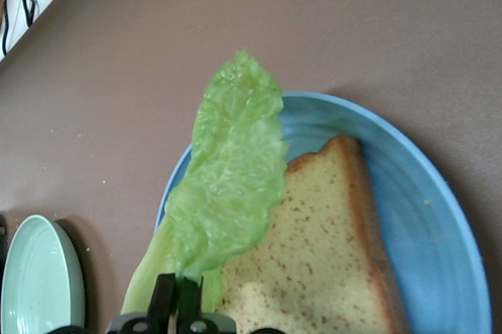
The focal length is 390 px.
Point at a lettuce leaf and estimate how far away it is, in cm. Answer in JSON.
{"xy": [217, 207], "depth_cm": 14.1}
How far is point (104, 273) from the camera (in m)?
0.369
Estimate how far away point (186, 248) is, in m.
0.141
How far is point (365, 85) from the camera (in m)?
0.205
